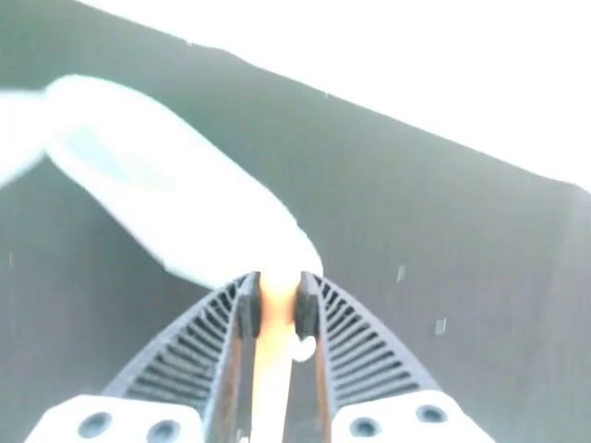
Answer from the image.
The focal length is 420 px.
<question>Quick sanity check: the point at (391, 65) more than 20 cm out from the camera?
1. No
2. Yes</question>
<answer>2.</answer>
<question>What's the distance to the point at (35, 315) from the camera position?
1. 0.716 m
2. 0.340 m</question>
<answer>2.</answer>
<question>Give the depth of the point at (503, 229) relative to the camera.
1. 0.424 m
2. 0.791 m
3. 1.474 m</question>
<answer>1.</answer>
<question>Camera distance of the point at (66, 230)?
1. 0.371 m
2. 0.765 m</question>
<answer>1.</answer>
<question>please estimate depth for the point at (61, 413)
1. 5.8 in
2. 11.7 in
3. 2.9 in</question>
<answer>3.</answer>
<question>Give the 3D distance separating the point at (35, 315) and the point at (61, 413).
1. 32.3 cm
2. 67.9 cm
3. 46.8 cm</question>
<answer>1.</answer>
